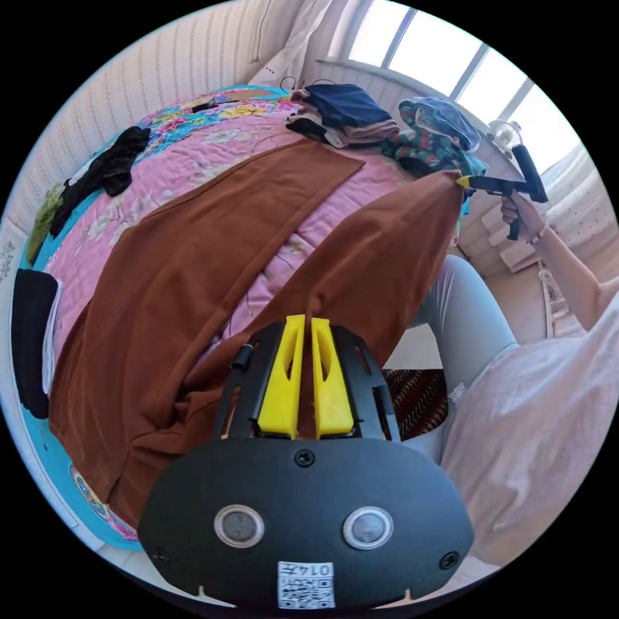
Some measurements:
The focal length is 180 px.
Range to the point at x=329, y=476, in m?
0.041 meters
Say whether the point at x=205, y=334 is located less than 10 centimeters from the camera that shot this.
nope
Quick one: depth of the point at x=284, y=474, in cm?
4.1 centimeters
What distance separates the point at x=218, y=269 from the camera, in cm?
23.0 centimeters
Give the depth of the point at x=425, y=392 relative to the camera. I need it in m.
0.386 meters
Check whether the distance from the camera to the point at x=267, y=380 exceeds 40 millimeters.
yep
